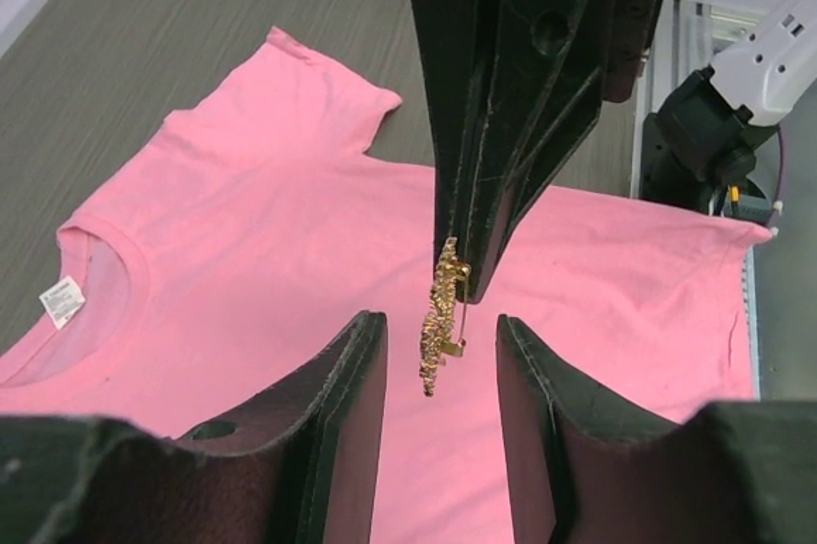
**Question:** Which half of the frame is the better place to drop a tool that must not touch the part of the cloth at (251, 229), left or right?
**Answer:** right

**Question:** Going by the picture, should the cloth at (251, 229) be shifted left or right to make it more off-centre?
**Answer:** left

